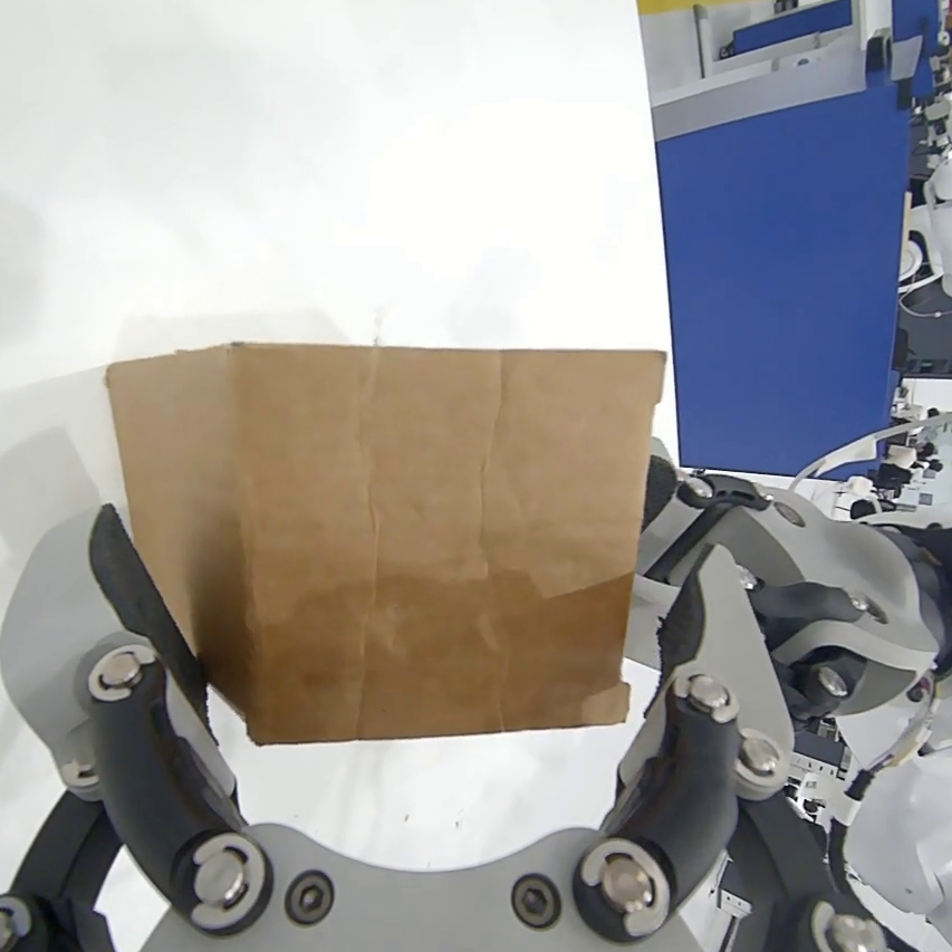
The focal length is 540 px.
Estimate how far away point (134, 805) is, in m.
0.065
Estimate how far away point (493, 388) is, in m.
0.096
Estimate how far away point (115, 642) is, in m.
0.080
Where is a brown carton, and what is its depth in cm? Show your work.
Position in the image: (396, 551)
Endpoints: (385, 346), (385, 739)
Span in the image = 739 − 346 = 393 px
Physical span ≈ 8.0 cm
Depth = focal length × physical span / span in the image = 540 × 8.0 / 393 = 11.0 cm
